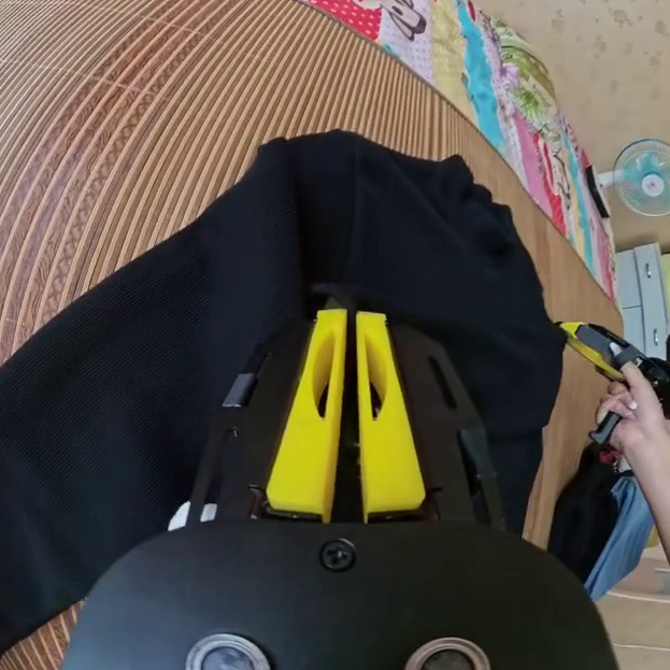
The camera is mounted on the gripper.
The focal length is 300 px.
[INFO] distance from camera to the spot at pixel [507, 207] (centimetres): 34.9
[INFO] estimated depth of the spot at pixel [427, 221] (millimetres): 255
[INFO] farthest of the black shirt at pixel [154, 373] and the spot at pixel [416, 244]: spot at pixel [416, 244]
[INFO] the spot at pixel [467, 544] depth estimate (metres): 0.048
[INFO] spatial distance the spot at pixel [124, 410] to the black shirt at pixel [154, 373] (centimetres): 2.7
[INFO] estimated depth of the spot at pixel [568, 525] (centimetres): 41.9
